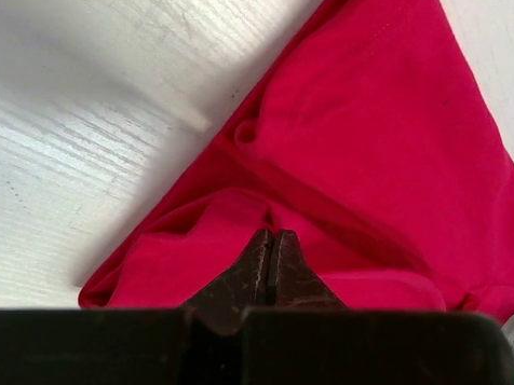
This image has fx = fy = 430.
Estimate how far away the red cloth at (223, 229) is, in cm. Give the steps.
Actual size ~ 22.4 cm
Edges: (80, 297), (485, 106)
Size in pixels = sqrt((485 - 80)**2 + (297 - 106)**2) = 448 px
Distance from the camera = focal length * actual size / size in pixels = 430 * 22.4 / 448 = 21.5 cm
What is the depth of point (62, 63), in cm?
12.8
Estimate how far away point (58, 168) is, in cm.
14.8
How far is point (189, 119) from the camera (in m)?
0.161
